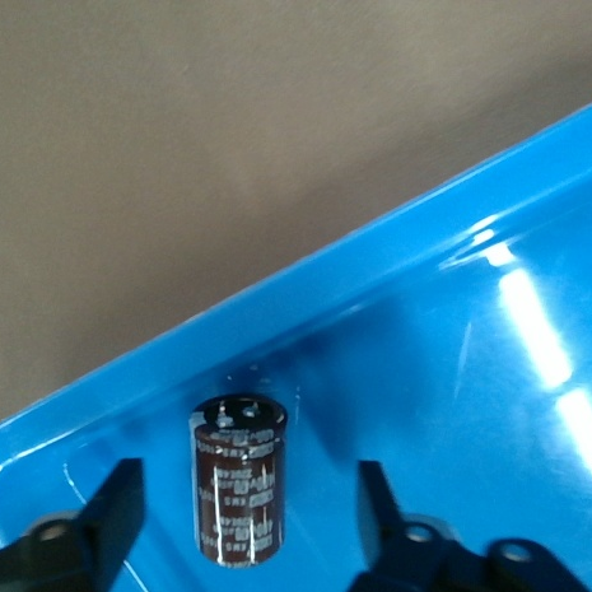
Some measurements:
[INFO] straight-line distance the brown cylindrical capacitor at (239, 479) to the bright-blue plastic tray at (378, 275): 6.8 cm
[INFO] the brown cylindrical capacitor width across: 2.5 cm
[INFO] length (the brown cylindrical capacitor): 4.9 cm
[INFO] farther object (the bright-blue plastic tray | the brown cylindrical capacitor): the brown cylindrical capacitor
